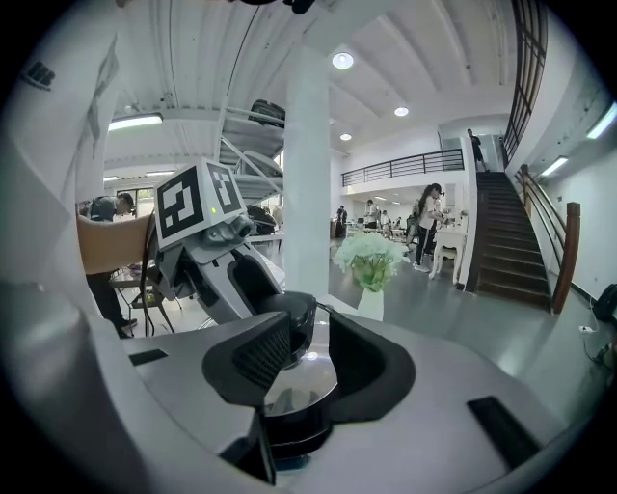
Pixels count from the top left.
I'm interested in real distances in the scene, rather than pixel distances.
How far is point (354, 115) to point (223, 155)? Roughly is fine.
660 centimetres.
How far is point (220, 282) to point (181, 283)? Roughly is fine.
6 centimetres.
How far is point (279, 350) to point (399, 169)? Roughly is fine.
737 centimetres.
Need the closer of point (220, 282) and point (354, 115) to the camera.
Point (220, 282).
Tell me the distance from the viewpoint to point (399, 169). Roughly is fine.
541 centimetres.
Point (279, 350) and point (223, 155): which one is nearer to the camera?
Point (279, 350).
Which has the larger distance to the camera, point (181, 283) or point (319, 157)?
Point (319, 157).
